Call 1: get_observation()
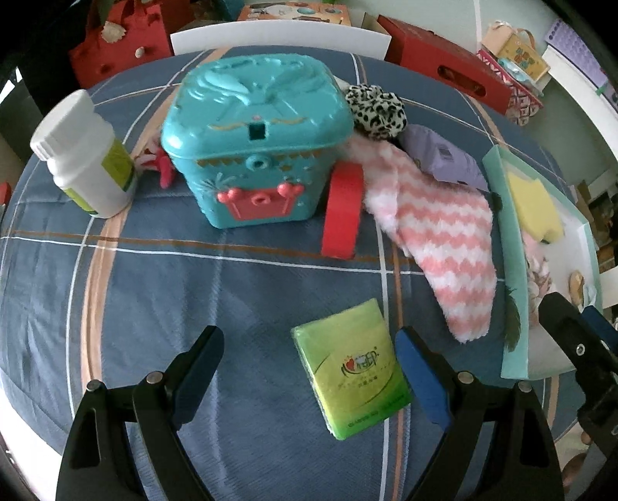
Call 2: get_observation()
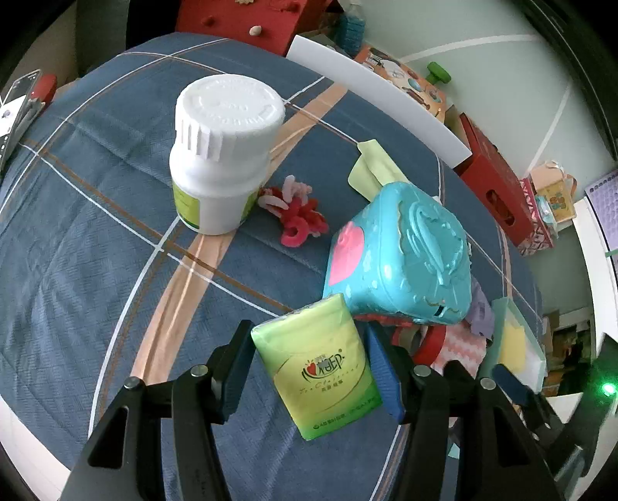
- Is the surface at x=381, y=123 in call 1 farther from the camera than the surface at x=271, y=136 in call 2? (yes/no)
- Yes
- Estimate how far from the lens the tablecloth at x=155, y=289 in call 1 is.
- Approx. 13 centimetres
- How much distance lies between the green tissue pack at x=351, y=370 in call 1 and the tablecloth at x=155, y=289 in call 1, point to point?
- Approx. 12 centimetres
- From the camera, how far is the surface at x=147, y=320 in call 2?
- Approx. 12 centimetres
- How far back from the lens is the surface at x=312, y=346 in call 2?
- Approx. 10 centimetres
